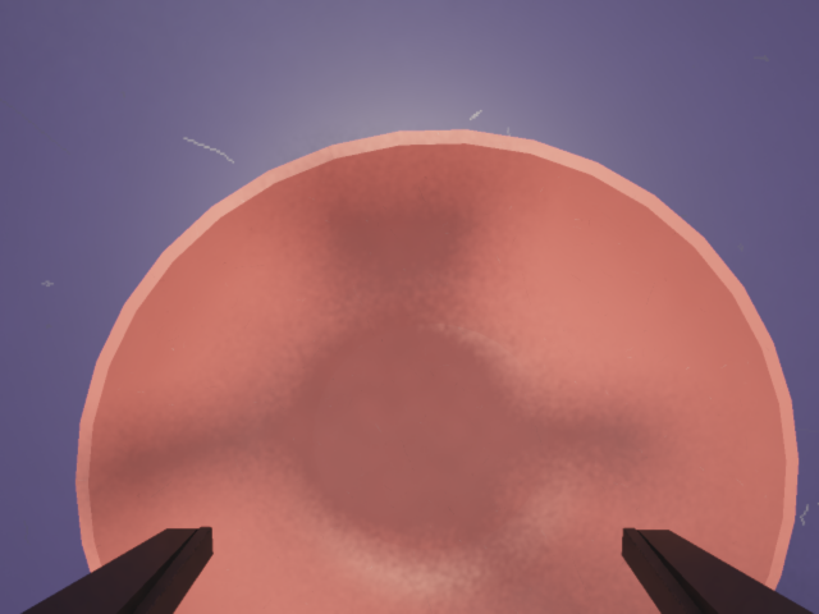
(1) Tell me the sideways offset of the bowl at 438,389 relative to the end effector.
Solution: 0.7 centimetres right
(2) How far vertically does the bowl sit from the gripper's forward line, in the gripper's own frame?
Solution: 1.1 centimetres up
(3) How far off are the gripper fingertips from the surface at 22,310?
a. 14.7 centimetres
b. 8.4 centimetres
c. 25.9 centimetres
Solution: a
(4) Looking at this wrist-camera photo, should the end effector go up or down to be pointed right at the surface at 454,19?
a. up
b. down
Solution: a
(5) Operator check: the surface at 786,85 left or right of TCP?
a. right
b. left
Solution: a
